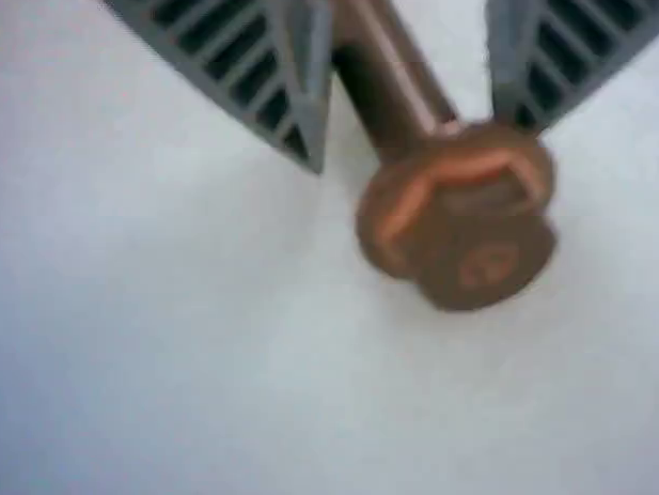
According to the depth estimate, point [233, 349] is 14.9 cm from the camera.
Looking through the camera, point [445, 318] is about 13.6 cm away.
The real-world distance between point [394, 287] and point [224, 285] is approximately 4.8 cm.
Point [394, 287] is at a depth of 13.2 cm.
